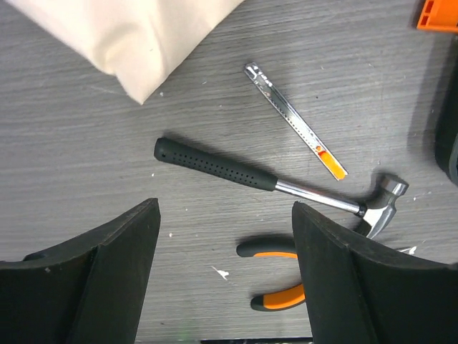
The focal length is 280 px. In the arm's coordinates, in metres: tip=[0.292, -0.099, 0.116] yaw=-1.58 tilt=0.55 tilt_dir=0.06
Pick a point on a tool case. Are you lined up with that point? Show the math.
Tool case: pixel (447, 125)
Where the gripper would land: (230, 156)
Offset right in the picture ~ 0.166 m
Offset up in the picture ~ 0.033 m
Picture right, in the arm's axes = (cos(yaw), sin(yaw)) = (cos(-1.58), sin(-1.58)) = (-0.009, -1.000)
Picture up, in the arm's axes = (-sin(yaw), cos(yaw)) = (1.000, -0.009)
Move = offset right * picture right + offset up * picture up = 0.166 * (-0.009, -1.000) + 0.033 * (1.000, -0.009) = (0.032, -0.166) m
Goal = tip + move = (0.292, -0.099) + (0.032, -0.166) = (0.324, -0.265) m
Distance to move = sqrt(0.032**2 + (-0.166)**2) = 0.169 m
Lined up (within 0.02 m)? 0.169 >= 0.02, so no
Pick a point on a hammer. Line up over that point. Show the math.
Hammer: pixel (376, 211)
Where the gripper would land: (230, 156)
Offset right in the picture ~ 0.126 m
Offset up in the picture ~ -0.044 m
Picture right, in the arm's axes = (cos(yaw), sin(yaw)) = (cos(-1.58), sin(-1.58)) = (-0.009, -1.000)
Picture up, in the arm's axes = (-sin(yaw), cos(yaw)) = (1.000, -0.009)
Move = offset right * picture right + offset up * picture up = 0.126 * (-0.009, -1.000) + (-0.044) * (1.000, -0.009) = (-0.045, -0.126) m
Goal = tip + move = (0.292, -0.099) + (-0.045, -0.126) = (0.247, -0.225) m
Distance to move = sqrt((-0.045)**2 + (-0.126)**2) = 0.134 m
Lined up already (within 0.02 m)? 0.134 >= 0.02, so no
